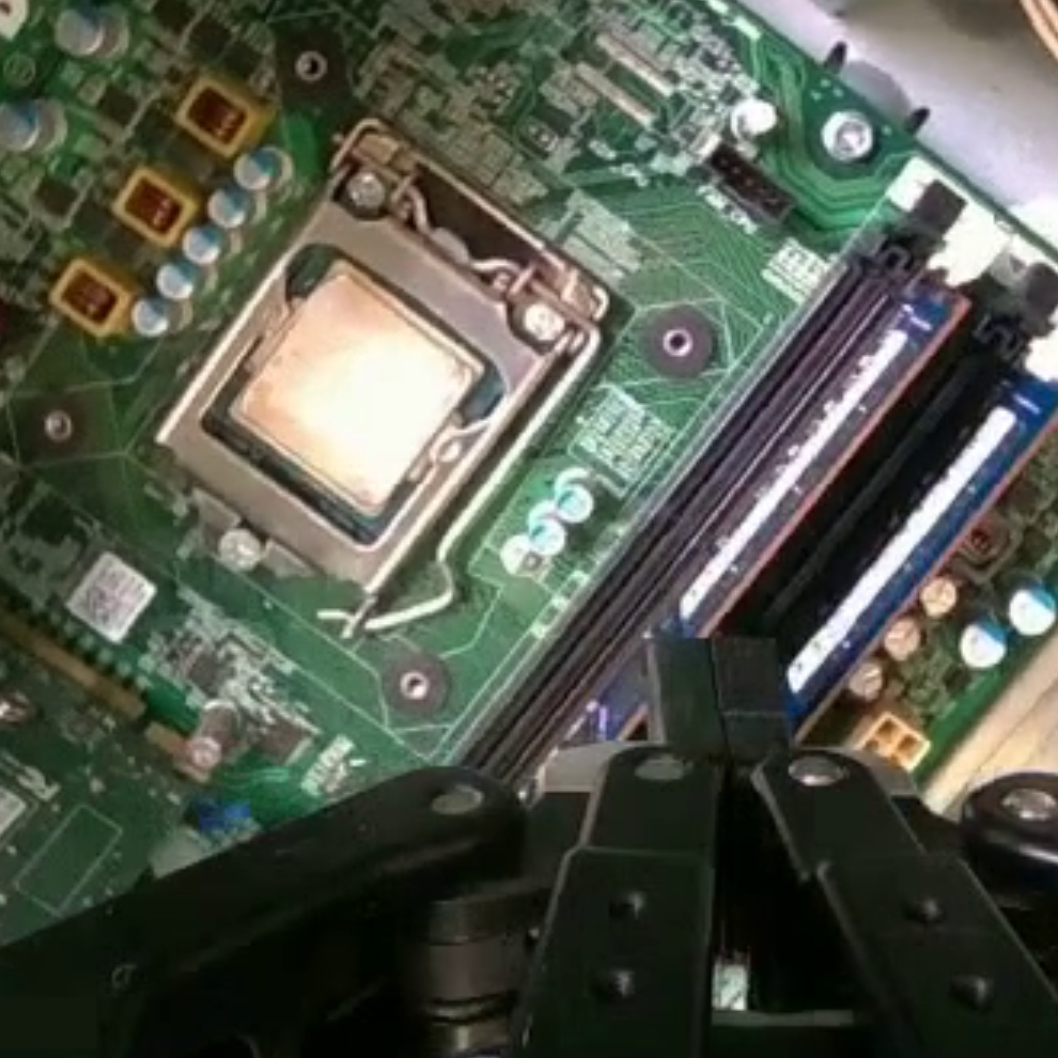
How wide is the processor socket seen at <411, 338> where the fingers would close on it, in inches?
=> about 2.0 inches
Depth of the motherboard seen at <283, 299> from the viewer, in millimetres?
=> about 207 millimetres
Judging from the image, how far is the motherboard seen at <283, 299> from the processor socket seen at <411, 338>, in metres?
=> about 0.022 metres
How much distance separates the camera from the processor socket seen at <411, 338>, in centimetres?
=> about 20.7 centimetres
